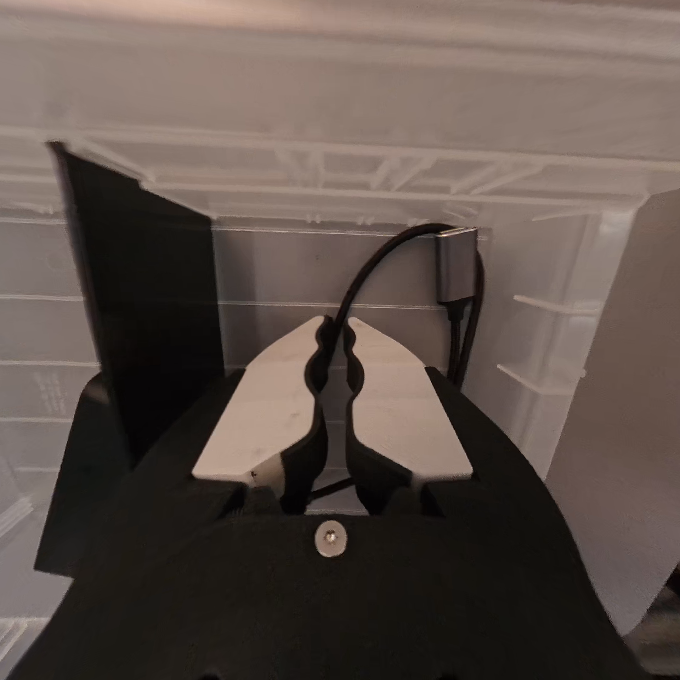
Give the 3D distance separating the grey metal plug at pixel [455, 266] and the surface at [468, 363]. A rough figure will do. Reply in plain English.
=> Straight line: 59 mm.
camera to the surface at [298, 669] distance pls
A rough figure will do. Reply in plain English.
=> Depth: 37 mm.
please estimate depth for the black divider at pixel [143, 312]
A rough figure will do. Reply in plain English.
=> It's about 83 mm away.
